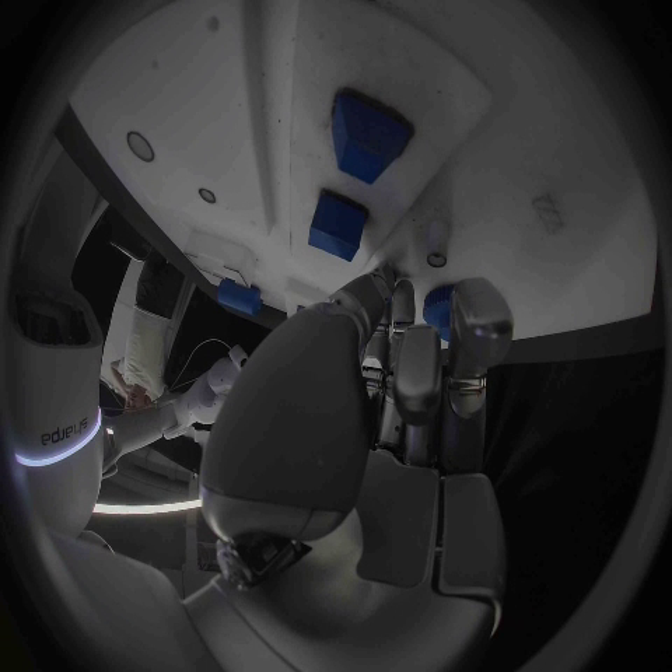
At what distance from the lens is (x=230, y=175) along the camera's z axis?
72mm

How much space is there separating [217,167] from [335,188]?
6.0 centimetres

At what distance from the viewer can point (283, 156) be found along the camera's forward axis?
0.225 feet

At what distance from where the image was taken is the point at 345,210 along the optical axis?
0.073 m

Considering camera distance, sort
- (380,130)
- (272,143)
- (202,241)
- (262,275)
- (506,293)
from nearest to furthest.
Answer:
(380,130) → (272,143) → (506,293) → (202,241) → (262,275)

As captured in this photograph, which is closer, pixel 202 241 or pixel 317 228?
pixel 317 228

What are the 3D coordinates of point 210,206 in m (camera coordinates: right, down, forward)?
(-0.084, -0.068, 0.096)

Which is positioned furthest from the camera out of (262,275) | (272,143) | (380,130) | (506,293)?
(262,275)

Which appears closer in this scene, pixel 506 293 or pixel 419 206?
pixel 419 206

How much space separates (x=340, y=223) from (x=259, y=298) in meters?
0.228

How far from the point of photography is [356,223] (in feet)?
0.244

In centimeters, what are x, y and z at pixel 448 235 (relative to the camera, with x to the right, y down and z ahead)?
(5.6, -4.1, 8.2)

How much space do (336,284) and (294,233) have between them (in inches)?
2.86

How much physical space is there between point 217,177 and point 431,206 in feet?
0.350

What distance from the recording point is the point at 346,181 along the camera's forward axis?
0.065 meters

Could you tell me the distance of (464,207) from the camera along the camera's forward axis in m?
0.065

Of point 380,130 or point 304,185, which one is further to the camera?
point 304,185

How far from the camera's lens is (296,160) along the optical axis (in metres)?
0.061

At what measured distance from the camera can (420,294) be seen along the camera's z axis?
143 mm

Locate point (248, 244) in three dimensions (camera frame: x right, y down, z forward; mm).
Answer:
(-80, -66, 149)

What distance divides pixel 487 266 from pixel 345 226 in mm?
84

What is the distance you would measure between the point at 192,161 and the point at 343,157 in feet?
0.289

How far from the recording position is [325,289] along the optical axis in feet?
0.615
